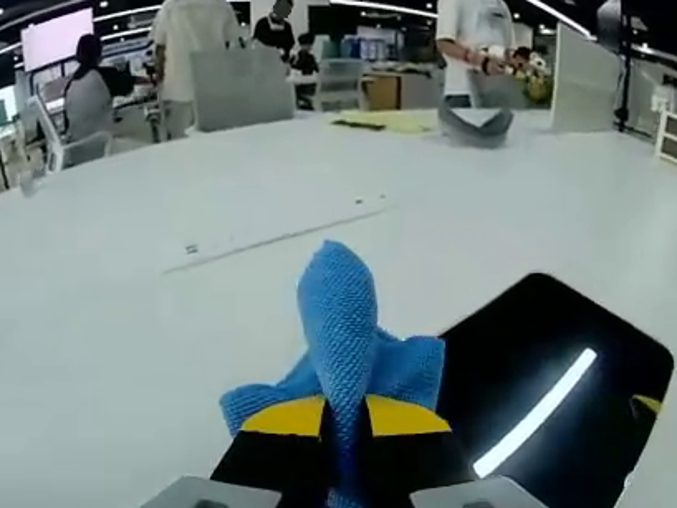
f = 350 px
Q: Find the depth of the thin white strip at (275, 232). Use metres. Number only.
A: 0.352
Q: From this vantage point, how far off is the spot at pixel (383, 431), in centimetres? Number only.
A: 8.3
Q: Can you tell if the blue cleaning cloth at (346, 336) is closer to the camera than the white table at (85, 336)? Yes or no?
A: Yes
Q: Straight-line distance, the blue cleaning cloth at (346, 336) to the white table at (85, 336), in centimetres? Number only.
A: 22.3
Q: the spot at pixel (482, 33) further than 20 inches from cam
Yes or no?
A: Yes
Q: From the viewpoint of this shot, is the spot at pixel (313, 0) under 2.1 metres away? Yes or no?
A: No
